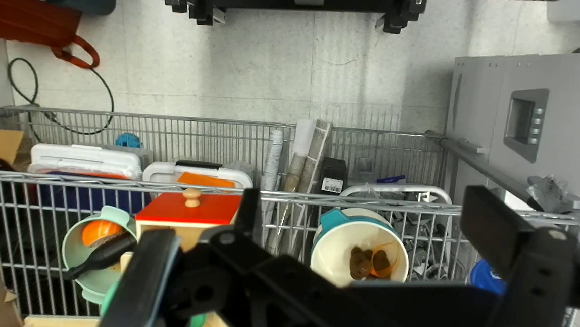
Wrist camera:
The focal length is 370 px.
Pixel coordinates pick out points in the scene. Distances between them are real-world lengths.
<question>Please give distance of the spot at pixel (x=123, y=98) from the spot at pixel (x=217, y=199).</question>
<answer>88.9 cm.</answer>
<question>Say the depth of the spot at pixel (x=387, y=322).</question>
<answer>7.3 cm.</answer>
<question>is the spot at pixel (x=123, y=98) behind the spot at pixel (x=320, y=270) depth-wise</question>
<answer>Yes.</answer>
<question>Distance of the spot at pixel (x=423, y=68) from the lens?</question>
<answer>112.8 cm.</answer>
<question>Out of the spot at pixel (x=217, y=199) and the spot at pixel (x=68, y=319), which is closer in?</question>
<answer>The spot at pixel (x=217, y=199).</answer>
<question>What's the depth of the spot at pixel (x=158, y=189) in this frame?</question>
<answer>53.4 cm.</answer>
